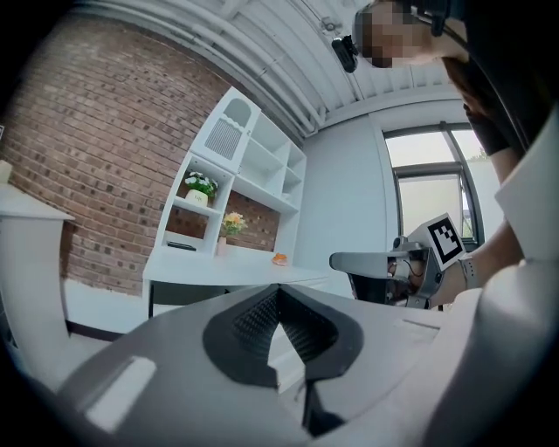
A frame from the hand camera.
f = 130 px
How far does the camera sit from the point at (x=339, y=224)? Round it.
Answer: 1.3 m
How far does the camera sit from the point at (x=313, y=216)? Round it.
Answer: 1.5 m
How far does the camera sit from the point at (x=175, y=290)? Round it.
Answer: 0.3 m
